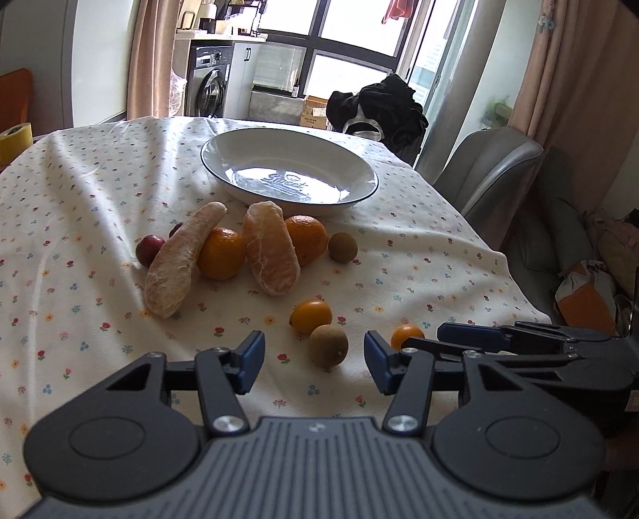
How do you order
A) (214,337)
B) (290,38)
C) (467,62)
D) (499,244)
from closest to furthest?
(214,337) < (467,62) < (499,244) < (290,38)

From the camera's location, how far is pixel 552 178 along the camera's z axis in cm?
102.0

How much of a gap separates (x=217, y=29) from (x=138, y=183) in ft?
6.134

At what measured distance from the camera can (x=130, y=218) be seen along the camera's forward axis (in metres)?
0.244

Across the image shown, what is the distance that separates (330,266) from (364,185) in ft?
0.421

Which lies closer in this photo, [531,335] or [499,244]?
[531,335]

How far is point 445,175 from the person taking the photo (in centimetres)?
120.9

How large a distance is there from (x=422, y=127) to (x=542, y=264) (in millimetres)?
803

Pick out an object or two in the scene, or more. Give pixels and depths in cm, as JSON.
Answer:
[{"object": "plate", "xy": [290, 172], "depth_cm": 36.4}, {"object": "tablecloth", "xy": [80, 192], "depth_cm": 23.3}]

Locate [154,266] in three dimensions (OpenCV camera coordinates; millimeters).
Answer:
(-111, 0, 183)

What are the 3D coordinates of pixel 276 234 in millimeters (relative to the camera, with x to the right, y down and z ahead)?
(-28, -23, 215)

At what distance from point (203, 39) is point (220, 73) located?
0.414 metres

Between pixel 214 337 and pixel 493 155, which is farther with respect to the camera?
pixel 493 155

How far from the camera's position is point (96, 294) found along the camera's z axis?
0.175m

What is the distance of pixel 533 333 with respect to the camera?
0.159 meters

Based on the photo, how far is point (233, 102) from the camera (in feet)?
6.884

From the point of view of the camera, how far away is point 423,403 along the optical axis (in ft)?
0.212

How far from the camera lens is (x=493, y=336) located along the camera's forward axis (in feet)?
0.564
